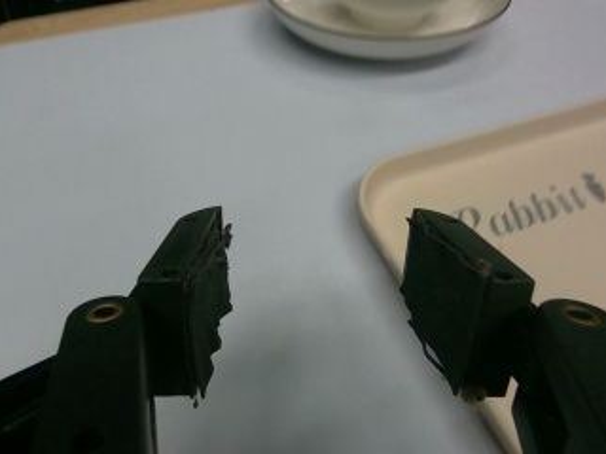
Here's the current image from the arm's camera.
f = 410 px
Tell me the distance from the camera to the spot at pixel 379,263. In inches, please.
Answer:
7.5
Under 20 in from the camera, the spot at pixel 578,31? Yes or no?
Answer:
yes
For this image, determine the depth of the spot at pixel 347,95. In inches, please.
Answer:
10.8
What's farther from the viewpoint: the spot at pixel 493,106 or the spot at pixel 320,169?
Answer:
spot at pixel 493,106
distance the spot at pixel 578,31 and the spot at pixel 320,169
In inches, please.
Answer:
10.4
